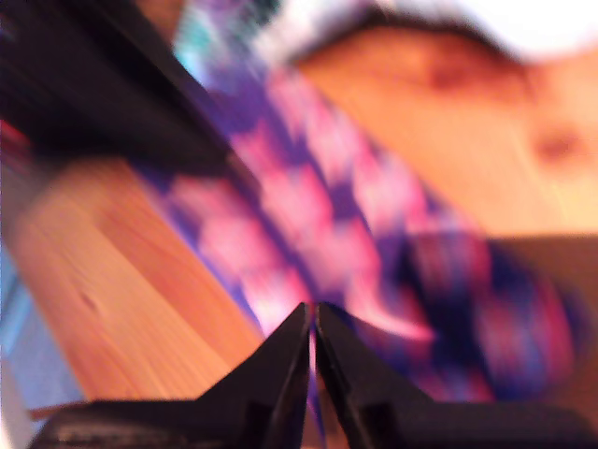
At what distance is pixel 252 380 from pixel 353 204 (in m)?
0.08

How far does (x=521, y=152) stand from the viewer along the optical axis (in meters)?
0.14

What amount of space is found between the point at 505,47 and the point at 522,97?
2.2cm

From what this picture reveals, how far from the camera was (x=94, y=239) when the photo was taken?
1.035 ft

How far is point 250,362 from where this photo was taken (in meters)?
0.09

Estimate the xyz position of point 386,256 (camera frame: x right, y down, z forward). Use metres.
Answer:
(0.027, 0.011, 0.139)

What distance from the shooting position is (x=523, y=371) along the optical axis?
4.42 inches

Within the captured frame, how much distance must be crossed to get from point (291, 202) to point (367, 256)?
4.0 centimetres

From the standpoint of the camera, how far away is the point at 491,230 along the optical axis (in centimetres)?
14.4

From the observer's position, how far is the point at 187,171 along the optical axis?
0.17 metres

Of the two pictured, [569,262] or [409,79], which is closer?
[569,262]

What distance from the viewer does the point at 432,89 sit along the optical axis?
0.17 metres

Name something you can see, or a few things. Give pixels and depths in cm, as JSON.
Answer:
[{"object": "navy sock", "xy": [307, 207], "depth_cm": 16.0}]

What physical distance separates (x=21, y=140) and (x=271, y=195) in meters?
0.09

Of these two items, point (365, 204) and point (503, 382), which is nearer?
point (503, 382)

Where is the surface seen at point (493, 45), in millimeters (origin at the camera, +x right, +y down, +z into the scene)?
(69, -66, 156)

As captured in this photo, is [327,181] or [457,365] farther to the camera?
[327,181]

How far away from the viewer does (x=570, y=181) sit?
13.2 cm
